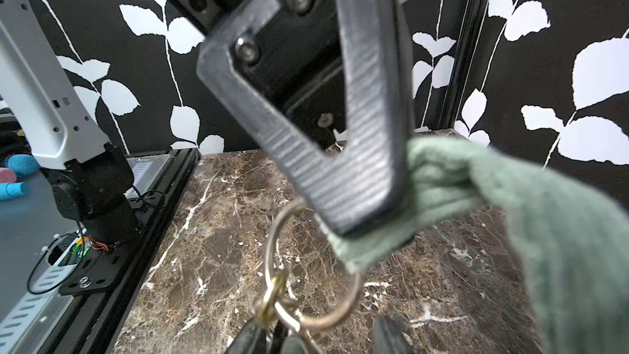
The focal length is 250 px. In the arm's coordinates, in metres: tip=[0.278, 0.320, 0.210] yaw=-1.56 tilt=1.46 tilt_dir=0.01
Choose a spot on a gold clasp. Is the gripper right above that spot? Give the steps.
Gold clasp: pixel (271, 297)
Where the gripper would land: below the picture
Error right in the picture ≈ -0.015 m
Error up in the picture ≈ -0.006 m (as if seen from straight overhead; perspective puts the point's pixel above the landing spot)
Picture right, in the arm's axes = (cos(yaw), sin(yaw)) = (cos(-1.56), sin(-1.56)) = (0.011, -1.000)
Picture up, in the arm's axes = (-sin(yaw), cos(yaw)) = (1.000, 0.011)
Move = error right × picture right + error up × picture up = -0.015 × (0.011, -1.000) + (-0.006) × (1.000, 0.011) = (-0.006, 0.015) m
Goal = tip + move = (0.278, 0.320) + (-0.006, 0.015) = (0.272, 0.335) m
Distance to move = √((-0.006)² + 0.015²) = 0.016 m
Lined up (within 0.02 m)? 0.016 < 0.02, so yes
